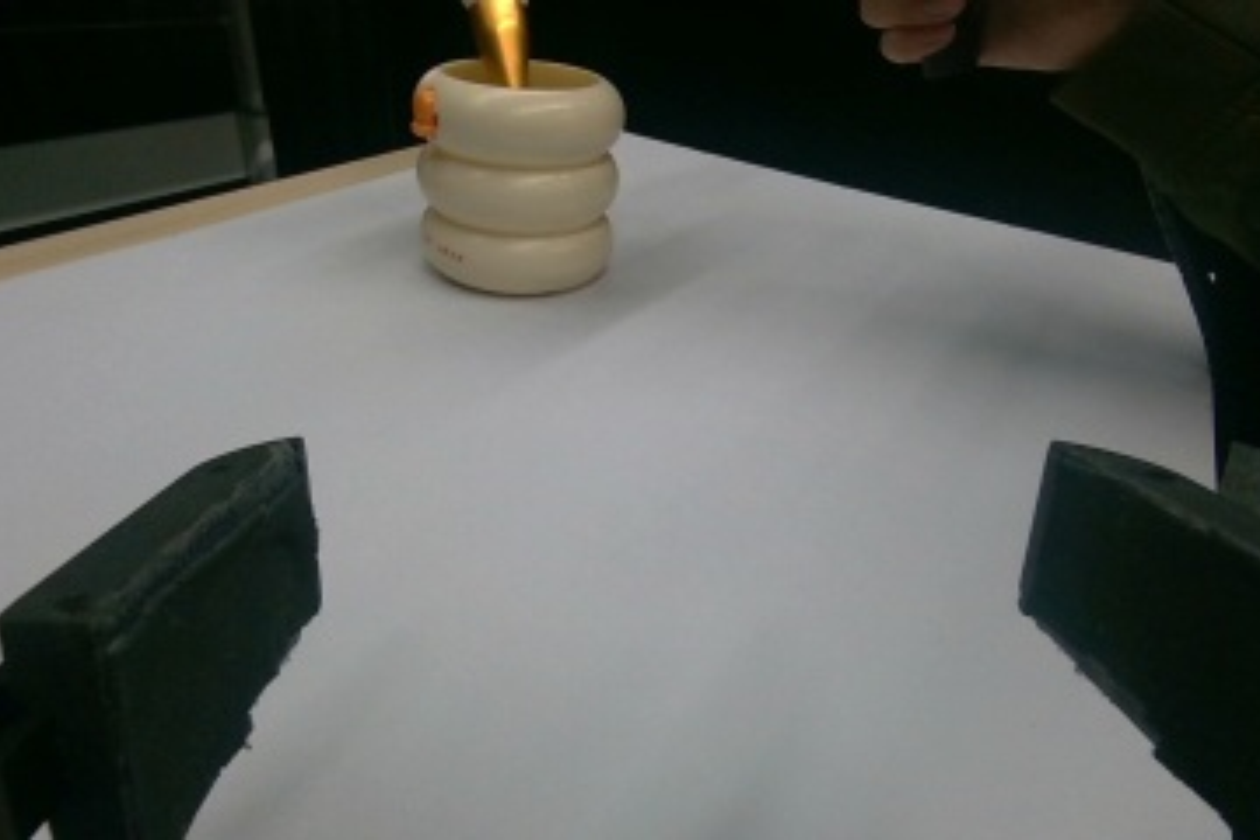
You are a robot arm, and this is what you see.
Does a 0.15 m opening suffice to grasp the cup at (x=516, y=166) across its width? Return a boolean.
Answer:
true
